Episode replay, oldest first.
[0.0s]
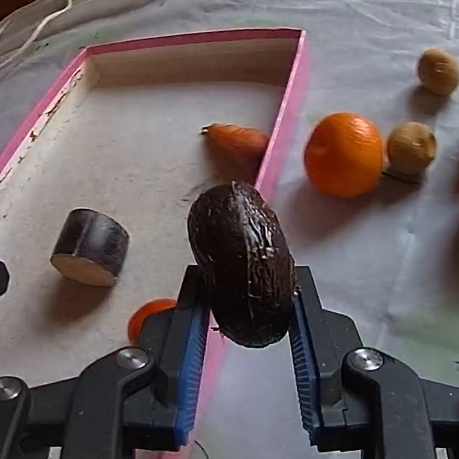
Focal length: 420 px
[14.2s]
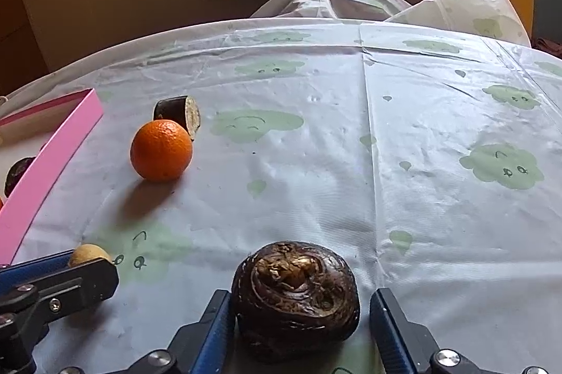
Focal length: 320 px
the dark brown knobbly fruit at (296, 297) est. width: 4.4 cm.
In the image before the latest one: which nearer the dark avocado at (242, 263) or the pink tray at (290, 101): The dark avocado.
